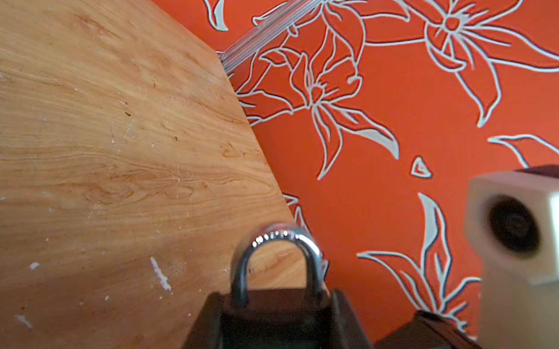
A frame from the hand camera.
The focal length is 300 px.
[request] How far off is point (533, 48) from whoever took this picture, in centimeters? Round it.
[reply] 54 cm
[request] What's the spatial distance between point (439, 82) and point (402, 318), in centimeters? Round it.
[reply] 43 cm
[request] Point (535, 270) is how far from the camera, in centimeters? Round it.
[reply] 11 cm
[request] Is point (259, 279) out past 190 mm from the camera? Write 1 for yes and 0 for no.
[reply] 1
